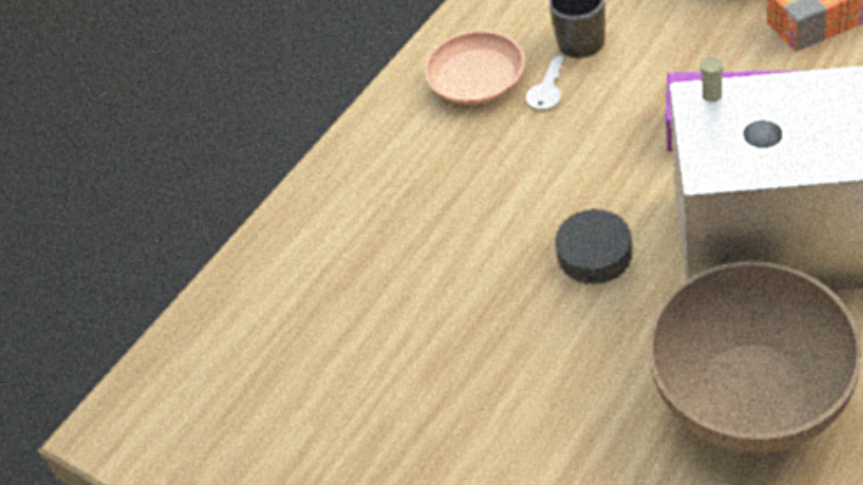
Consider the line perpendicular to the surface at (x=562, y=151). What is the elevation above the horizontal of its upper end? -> ~90 deg
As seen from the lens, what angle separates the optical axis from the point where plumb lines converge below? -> ~40 deg
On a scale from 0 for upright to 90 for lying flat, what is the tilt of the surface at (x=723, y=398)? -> ~90 deg
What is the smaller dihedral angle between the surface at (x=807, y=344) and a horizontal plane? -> ~43 deg
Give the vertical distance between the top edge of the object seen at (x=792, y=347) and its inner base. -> ~33 millimetres
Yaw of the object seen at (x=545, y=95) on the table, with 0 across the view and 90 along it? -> ~61 deg
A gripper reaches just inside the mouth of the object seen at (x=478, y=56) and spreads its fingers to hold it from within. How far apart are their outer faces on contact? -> ~53 millimetres
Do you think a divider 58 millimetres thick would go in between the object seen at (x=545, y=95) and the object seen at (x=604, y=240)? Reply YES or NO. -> YES
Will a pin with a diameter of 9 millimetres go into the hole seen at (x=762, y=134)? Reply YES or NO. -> YES
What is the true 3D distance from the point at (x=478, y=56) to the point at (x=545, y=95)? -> ~52 millimetres
